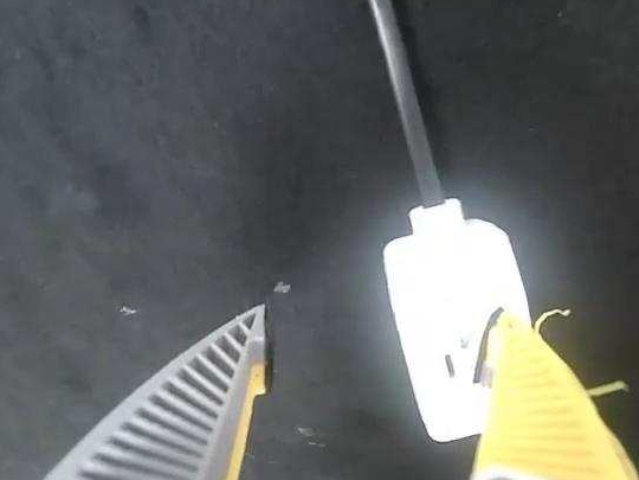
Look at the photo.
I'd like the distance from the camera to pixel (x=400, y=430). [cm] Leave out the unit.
15.4

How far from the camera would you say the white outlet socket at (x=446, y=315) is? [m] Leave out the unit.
0.140

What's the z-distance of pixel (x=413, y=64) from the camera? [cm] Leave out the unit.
13.3

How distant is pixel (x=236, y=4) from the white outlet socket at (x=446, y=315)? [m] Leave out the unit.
0.093

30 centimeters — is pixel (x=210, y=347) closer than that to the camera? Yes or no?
yes

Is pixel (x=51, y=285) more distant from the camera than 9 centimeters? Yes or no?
yes

